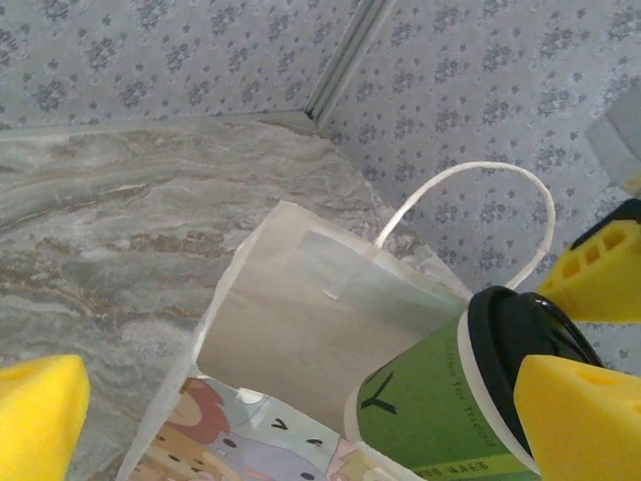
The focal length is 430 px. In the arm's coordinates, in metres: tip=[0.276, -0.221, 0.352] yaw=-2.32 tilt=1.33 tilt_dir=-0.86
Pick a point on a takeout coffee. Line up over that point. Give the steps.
Takeout coffee: at (431, 415)
Going straight down, the gripper lands: below the picture
Offset right in the picture ≈ 0.097 m
Offset up in the picture ≈ 0.040 m
Picture right, in the arm's axes = (cos(yaw), sin(yaw)) = (cos(-2.32), sin(-2.32)) = (-0.681, -0.732)
Picture up, in the arm's axes = (-sin(yaw), cos(yaw)) = (0.732, -0.681)
Move = offset right · picture right + offset up · picture up = 0.097 · (-0.681, -0.732) + 0.040 · (0.732, -0.681) = (-0.037, -0.098) m
Target = tip + move = (0.276, -0.221) + (-0.037, -0.098) = (0.239, -0.319) m
Length of the move = √((-0.037)² + (-0.098)²) = 0.105 m
Lined up already (within 0.02 m)? 0.105 ≥ 0.02, so no
